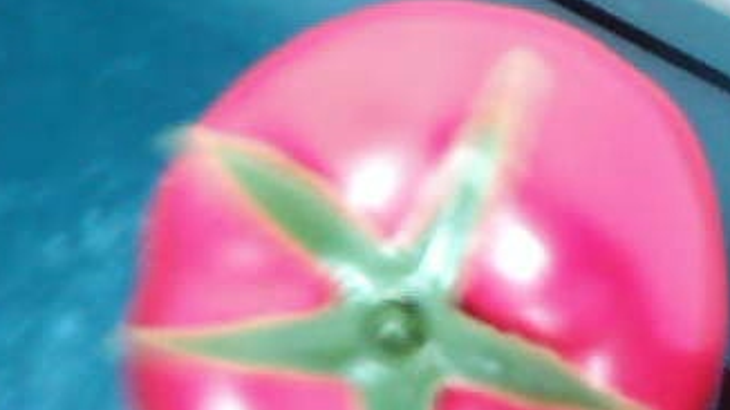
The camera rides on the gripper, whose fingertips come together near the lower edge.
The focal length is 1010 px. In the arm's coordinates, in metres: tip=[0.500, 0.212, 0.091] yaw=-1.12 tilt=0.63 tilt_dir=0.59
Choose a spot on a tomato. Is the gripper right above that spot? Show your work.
Tomato: pixel (431, 319)
Going straight down, the gripper lands at: (355, 399)
Gap right in the picture ≈ 0.010 m
Gap up in the picture ≈ 0.007 m
Picture right, in the arm's axes = (cos(yaw), sin(yaw)) = (cos(-1.12), sin(-1.12)) = (0.436, -0.900)
Picture up, in the arm's axes = (-sin(yaw), cos(yaw)) = (0.900, 0.436)
Move = gap right * picture right + gap up * picture up = 0.010 * (0.436, -0.900) + 0.007 * (0.900, 0.436) = (0.011, -0.006) m
Target = tip + move = (0.500, 0.212) + (0.011, -0.006) = (0.511, 0.206) m
Distance to move = sqrt(0.011^2 + (-0.006)^2) = 0.013 m
Lined up (within 0.02 m)? 0.013 < 0.02, so yes
